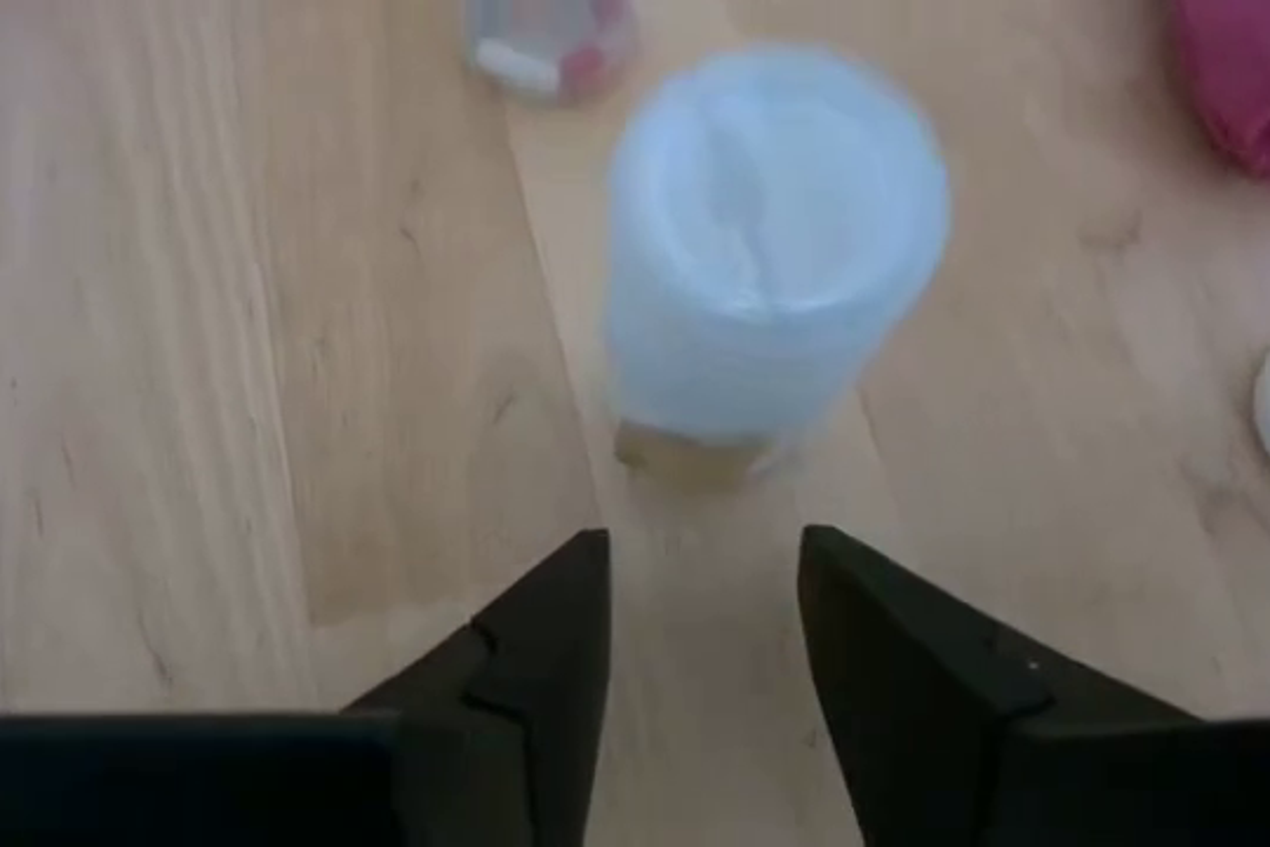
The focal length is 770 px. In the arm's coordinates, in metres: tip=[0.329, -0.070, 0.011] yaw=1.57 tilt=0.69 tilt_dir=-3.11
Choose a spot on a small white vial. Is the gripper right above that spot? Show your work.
Small white vial: pixel (774, 259)
Where the gripper would land: (697, 571)
Error right in the image ≈ 0.004 m
Error up in the image ≈ 0.021 m
Image right, in the arm's axes = (cos(yaw), sin(yaw)) = (cos(1.57), sin(1.57)) = (0.001, 1.000)
Image up, in the arm's axes = (-sin(yaw), cos(yaw)) = (-1.000, 0.001)
Move = error right * image right + error up * image up = 0.004 * (0.001, 1.000) + 0.021 * (-1.000, 0.001) = (-0.021, 0.004) m
New position = tip + move = (0.329, -0.070) + (-0.021, 0.004) = (0.308, -0.066) m
Distance to move = sqrt((-0.021)^2 + 0.004^2) = 0.021 m
Lined up (within 0.02 m)? 0.021 >= 0.02, so no
